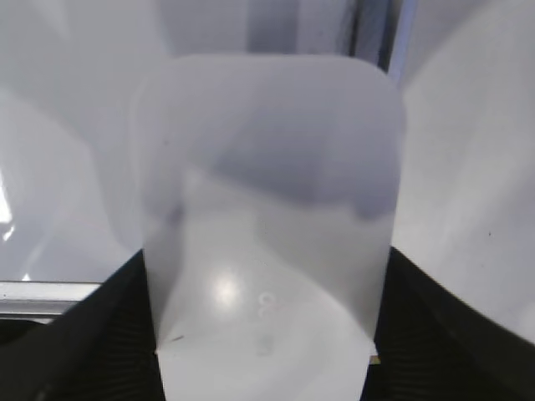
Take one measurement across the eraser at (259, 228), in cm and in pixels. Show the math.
Physical size ≈ 6.1 cm
Edge pixels: (146, 228), (392, 228)
Apparent size = 392 - 146 = 246 px
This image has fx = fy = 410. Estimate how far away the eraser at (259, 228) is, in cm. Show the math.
Depth = focal length · physical size / apparent size = 410 · 6.1 / 246 = 10.2 cm
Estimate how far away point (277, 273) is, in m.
0.105
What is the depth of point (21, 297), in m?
0.182
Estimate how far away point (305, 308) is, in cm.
11.0
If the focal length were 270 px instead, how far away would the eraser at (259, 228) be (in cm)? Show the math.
Depth = focal length · physical size / apparent size = 270 · 6.1 / 246 = 6.7 cm
